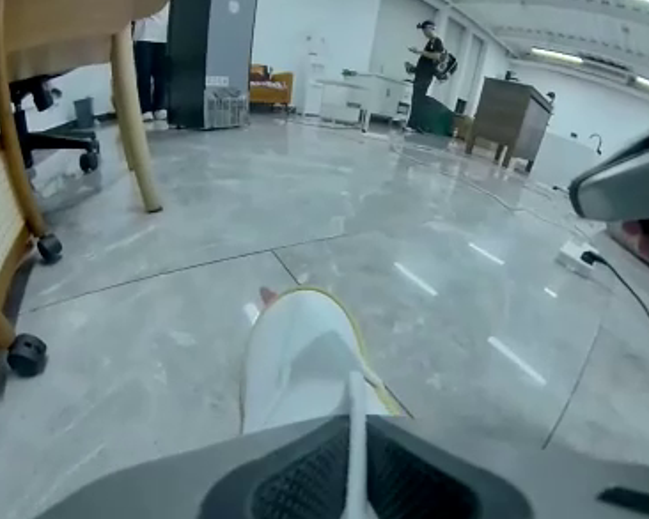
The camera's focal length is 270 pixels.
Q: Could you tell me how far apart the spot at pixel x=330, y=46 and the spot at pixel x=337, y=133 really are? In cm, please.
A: 285.5 cm
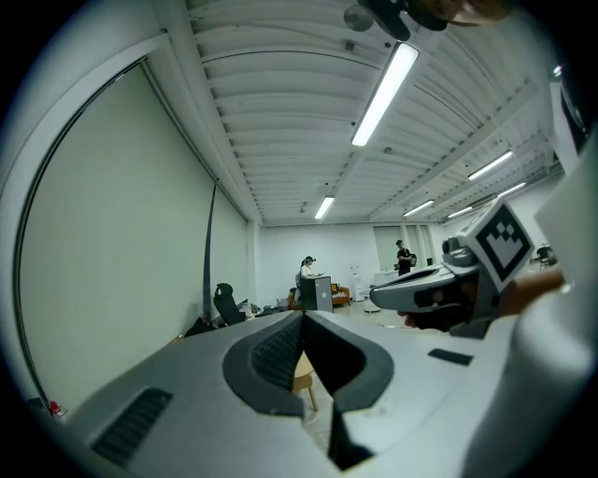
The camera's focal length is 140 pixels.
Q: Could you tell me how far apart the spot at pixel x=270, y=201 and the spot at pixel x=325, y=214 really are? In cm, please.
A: 178.3 cm
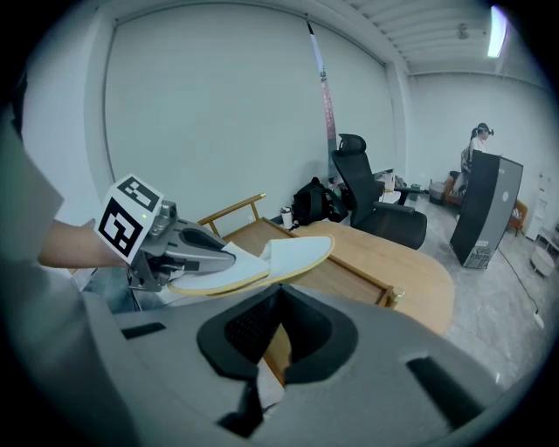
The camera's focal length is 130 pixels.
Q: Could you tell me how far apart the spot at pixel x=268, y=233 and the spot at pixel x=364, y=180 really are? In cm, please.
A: 94.6 cm
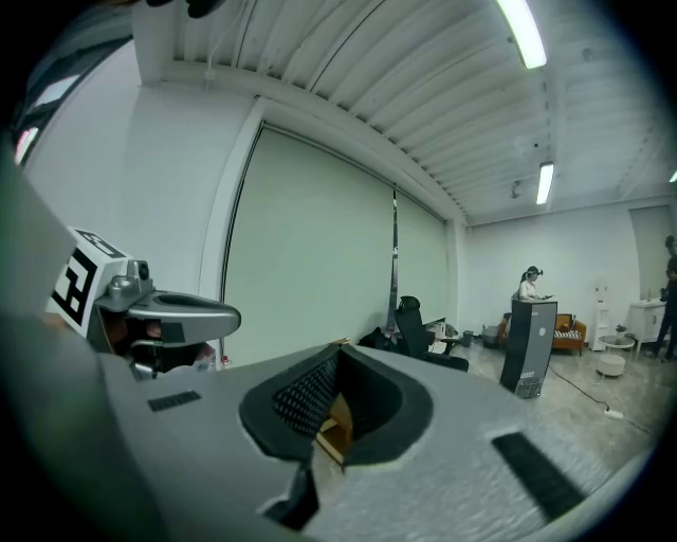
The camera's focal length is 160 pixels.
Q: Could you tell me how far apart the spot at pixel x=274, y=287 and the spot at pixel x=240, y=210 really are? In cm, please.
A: 63.6 cm
